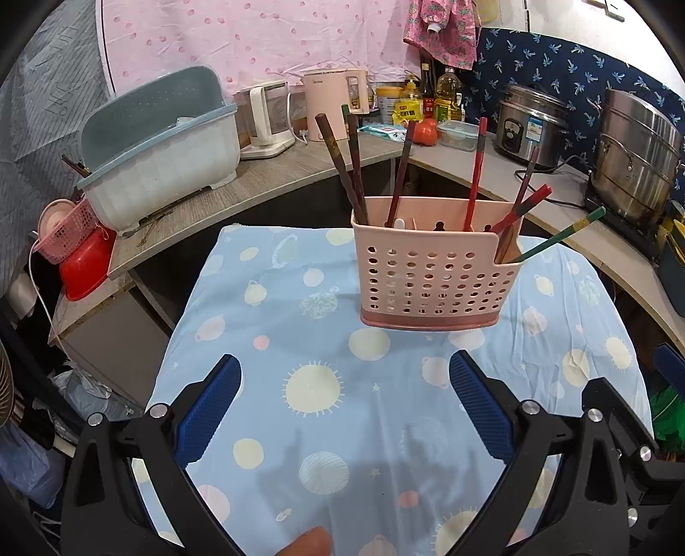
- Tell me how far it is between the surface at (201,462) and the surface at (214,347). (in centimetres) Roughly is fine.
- 15 centimetres
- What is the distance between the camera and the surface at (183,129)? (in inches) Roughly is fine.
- 16 inches
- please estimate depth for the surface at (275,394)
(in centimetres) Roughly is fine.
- 27 centimetres
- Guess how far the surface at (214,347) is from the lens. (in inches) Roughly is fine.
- 12 inches
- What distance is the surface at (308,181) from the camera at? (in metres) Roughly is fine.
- 0.54 metres
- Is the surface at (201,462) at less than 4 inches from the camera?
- no
